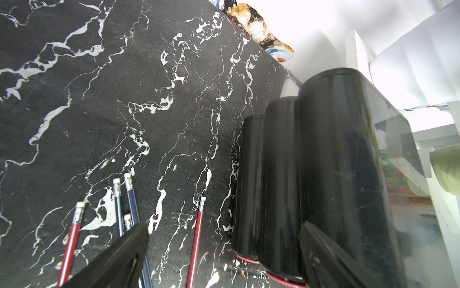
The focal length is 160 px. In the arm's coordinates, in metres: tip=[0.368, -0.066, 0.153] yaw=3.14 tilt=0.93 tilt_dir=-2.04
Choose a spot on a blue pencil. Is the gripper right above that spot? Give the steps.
Blue pencil: at (128, 181)
Going straight down, the gripper lands at: (169, 215)
Offset right in the picture: about -0.052 m
Offset up in the picture: about 0.038 m
Picture right, in the arm's axes = (cos(yaw), sin(yaw)) = (cos(3.14), sin(3.14)) = (-1.000, 0.002)
Picture up, in the arm's axes = (-sin(yaw), cos(yaw)) = (-0.002, -1.000)
Move = offset right * picture right + offset up * picture up = -0.052 * (-1.000, 0.002) + 0.038 * (-0.002, -1.000) = (0.052, -0.038) m
Goal = tip + move = (0.368, -0.066) + (0.052, -0.038) = (0.420, -0.104) m
Distance to move = sqrt(0.052^2 + (-0.038)^2) = 0.064 m
Lined up (within 0.02 m)? 0.064 >= 0.02, so no
